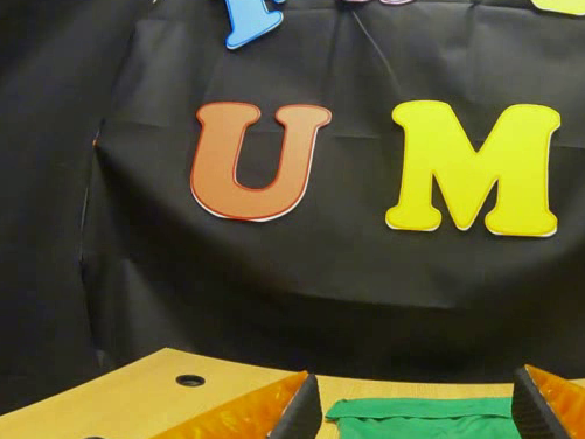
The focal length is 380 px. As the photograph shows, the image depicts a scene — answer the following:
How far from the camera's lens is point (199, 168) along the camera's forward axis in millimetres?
815

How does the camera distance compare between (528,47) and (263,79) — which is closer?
(528,47)

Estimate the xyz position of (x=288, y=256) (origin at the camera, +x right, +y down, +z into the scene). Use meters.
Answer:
(-0.009, 0.082, 0.747)

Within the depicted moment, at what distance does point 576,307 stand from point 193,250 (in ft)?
2.712

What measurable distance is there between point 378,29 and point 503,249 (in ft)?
1.888

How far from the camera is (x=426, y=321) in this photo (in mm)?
667

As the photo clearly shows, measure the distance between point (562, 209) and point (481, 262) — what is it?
0.651 feet

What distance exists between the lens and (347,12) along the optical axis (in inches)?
27.96

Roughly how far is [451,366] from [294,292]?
36.0 centimetres

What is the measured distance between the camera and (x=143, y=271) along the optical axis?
86.5cm

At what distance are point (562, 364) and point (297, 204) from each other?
673 mm

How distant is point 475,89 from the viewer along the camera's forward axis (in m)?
0.615

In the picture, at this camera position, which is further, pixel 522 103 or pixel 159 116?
pixel 159 116

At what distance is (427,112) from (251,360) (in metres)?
0.701

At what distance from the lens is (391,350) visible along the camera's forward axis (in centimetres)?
69.0

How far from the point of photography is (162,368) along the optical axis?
68.2 centimetres

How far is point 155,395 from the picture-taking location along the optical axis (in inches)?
21.74

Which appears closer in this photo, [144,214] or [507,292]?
[507,292]

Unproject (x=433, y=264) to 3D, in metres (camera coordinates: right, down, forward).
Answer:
(0.263, 0.098, 0.662)

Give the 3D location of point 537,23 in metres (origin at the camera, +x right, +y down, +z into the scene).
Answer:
(0.467, -0.484, 0.559)

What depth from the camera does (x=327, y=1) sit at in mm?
731
